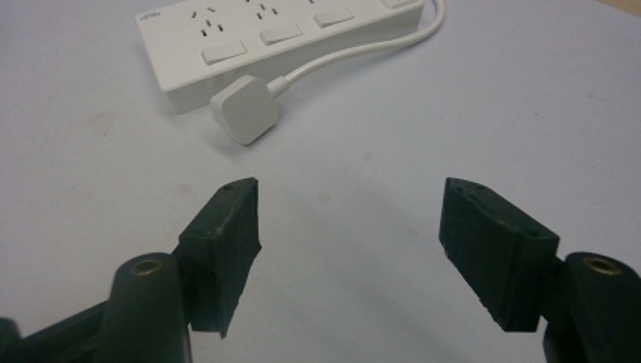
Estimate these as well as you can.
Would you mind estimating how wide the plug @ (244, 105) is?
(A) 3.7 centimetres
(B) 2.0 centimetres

A

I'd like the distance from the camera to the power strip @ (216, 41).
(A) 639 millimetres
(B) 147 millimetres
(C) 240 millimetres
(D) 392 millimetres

C

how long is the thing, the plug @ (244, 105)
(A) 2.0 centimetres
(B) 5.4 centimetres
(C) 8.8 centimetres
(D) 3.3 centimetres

B

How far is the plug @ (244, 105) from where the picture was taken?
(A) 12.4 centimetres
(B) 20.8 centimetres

B

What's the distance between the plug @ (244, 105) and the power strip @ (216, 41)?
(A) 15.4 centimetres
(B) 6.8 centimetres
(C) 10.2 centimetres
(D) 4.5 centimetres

B

